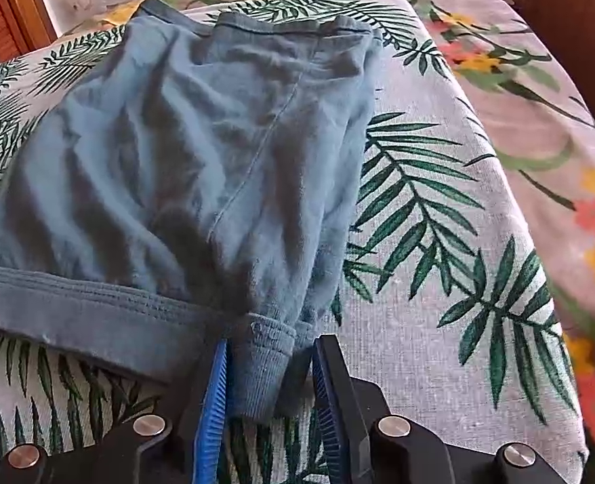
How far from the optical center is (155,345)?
13.1 cm

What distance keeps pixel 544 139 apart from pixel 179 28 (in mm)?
593

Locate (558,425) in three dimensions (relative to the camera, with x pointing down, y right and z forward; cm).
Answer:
(5.7, 8.2, 10.4)

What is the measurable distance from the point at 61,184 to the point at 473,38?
966 millimetres

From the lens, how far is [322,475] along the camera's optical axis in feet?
0.35

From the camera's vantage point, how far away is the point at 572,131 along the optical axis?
0.61 m

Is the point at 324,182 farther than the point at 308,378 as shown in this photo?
Yes

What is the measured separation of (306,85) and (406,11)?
188mm

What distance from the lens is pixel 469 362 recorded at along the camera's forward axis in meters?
0.12

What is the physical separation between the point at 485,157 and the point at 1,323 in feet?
0.77

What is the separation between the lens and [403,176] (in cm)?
18.6

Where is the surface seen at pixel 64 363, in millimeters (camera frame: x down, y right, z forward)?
(47, -89, 139)

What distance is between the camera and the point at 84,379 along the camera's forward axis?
0.441 ft

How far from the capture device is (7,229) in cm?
16.8

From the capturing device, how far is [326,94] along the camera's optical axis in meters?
0.21

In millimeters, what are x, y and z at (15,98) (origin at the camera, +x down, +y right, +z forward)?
(-142, -273, 325)

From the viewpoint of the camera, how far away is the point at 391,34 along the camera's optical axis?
295 millimetres

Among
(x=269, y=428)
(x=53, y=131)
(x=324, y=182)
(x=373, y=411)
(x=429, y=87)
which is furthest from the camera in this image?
(x=429, y=87)

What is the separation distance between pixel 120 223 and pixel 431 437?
13.9cm

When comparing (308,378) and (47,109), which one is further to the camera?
(47,109)

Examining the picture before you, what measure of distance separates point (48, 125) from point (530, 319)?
26.1 cm

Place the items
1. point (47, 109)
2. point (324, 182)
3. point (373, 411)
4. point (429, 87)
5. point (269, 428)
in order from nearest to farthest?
1. point (373, 411)
2. point (269, 428)
3. point (324, 182)
4. point (429, 87)
5. point (47, 109)

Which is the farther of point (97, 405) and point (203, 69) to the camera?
point (203, 69)
